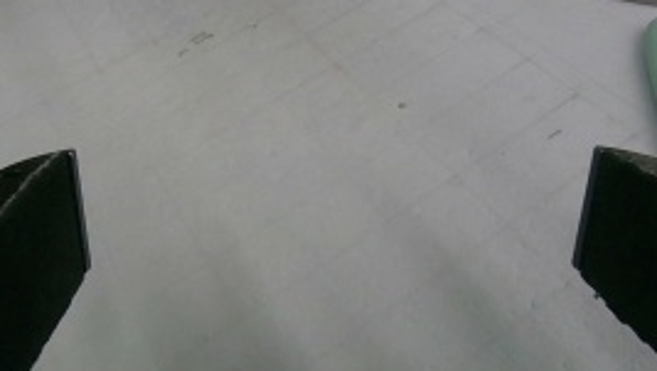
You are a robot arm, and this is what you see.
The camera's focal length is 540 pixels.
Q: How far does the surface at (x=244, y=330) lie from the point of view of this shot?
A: roughly 5.4 in
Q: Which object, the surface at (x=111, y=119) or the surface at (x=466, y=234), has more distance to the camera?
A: the surface at (x=111, y=119)
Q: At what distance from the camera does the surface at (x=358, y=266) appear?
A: roughly 5.6 in
